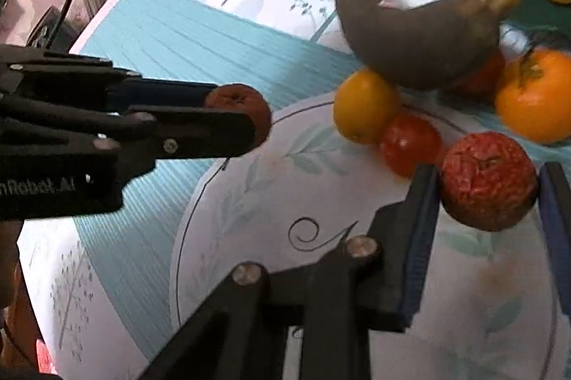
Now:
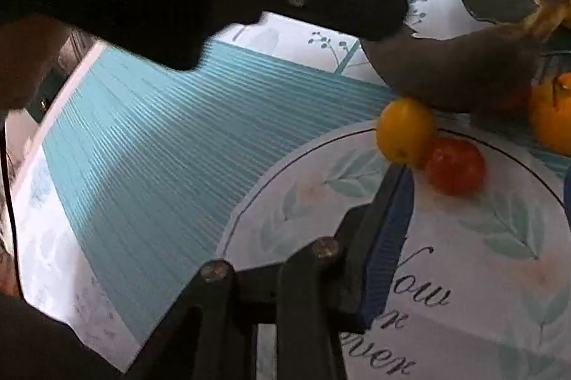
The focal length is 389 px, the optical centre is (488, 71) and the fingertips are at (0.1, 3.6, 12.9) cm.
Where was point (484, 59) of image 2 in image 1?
[439, 30]
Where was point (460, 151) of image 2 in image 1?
[419, 132]
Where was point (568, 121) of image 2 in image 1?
[536, 106]
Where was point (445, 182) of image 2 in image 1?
[401, 165]
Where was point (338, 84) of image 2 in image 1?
[312, 53]
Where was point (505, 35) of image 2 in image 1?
[463, 4]
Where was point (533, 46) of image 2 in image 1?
[492, 18]
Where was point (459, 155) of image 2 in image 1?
[417, 136]
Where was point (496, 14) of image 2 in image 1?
out of view
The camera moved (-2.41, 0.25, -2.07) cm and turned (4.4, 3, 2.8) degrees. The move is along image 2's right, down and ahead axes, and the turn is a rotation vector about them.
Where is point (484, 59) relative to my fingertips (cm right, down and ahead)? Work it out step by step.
Match in image 1: (439, 30)
Lens distortion: small
With the camera's turn undone = (439, 30) rotated by (-4.4, -3, -2.8) degrees = (417, 63)
Shift in x = 417 - 484 = -67 px
Pixels from centre = 417 - 488 = -71 px
Depth = (focal length · move right - pixels from centre · move ahead) / shift = (389 · (-2.41) - (-71) · (-2.07)) / (-67) = (-937.49 - 146.97) / (-67) = -1084.46 / (-67) = 16.2 cm
Right of the camera = (x - centre x) · depth / focal length = (484 - 488) · 16.2 / 389 = -0.2 cm
Down from the camera = (y - centre y) · depth / focal length = (59 - 71) · 16.2 / 389 = -0.5 cm
From the fingertips = (right, down, depth) - fingertips = (-0.2, -0.5, 16.2) - (0.1, 3.6, 12.9) = (-0.3, -4.1, 3.3) cm
Is that point where the fingertips would close? no
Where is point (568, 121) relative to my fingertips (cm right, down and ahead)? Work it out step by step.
Match in image 1: (536, 106)
Lens distortion: small
With the camera's turn undone = (536, 106) rotated by (-4.4, -3, -2.8) degrees = (518, 134)
Shift in x = 518 - 568 = -50 px
Pixels from centre = 518 - 488 = 30 px
Depth = (focal length · move right - pixels from centre · move ahead) / shift = (389 · (-2.41) - 30 · (-2.07)) / (-50) = (-937.49 - (-62.1)) / (-50) = -875.39 / (-50) = 17.5 cm
Right of the camera = (x - centre x) · depth / focal length = (568 - 488) · 17.5 / 389 = 3.6 cm
Down from the camera = (y - centre y) · depth / focal length = (121 - 71) · 17.5 / 389 = 2.2 cm
From the fingertips = (right, down, depth) - fingertips = (3.6, 2.2, 17.5) - (0.1, 3.6, 12.9) = (3.5, -1.4, 4.6) cm
Is that point where the fingertips would close? no
